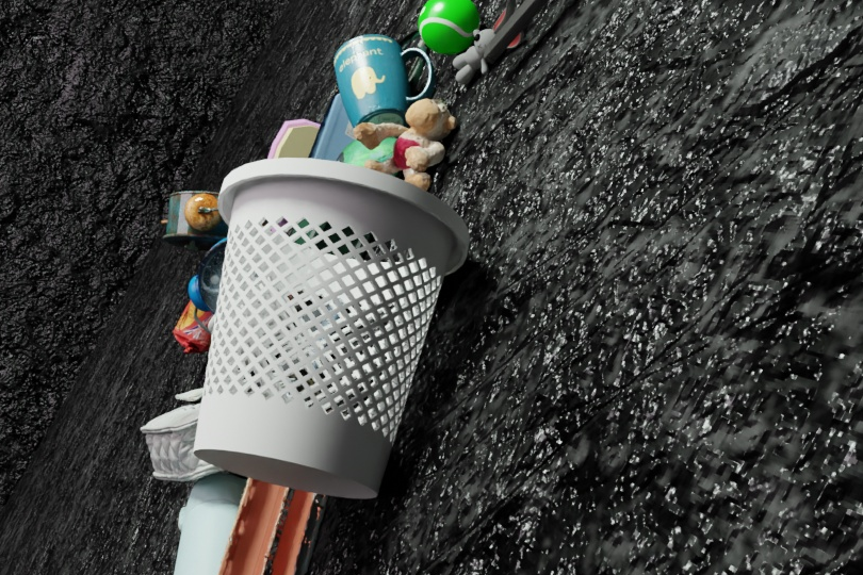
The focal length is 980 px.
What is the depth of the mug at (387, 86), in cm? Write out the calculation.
Endpoints: (335, 80), (435, 80)
Physical size ≈ 11.3 cm
Apparent size = 435 - 335 = 100 px
Depth = focal length * physical size / apparent size = 980 * 11.3 / 100 = 110.7 cm
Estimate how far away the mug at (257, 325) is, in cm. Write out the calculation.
Endpoints: (253, 272), (253, 365)
Physical size ≈ 10.5 cm
Apparent size = 365 - 272 = 93 px
Depth = focal length * physical size / apparent size = 980 * 10.5 / 93 = 110.6 cm
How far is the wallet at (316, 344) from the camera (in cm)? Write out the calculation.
Endpoints: (311, 306), (311, 379)
Physical size ≈ 7.3 cm
Apparent size = 379 - 306 = 73 px
Depth = focal length * physical size / apparent size = 980 * 7.3 / 73 = 98.0 cm
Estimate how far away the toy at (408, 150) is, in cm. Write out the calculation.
Endpoints: (356, 125), (443, 158)
Physical size ≈ 8.9 cm
Apparent size = sqrt((443 - 356)^2 + (158 - 125)^2) = 93 px
Depth = focal length * physical size / apparent size = 980 * 8.9 / 93 = 93.8 cm
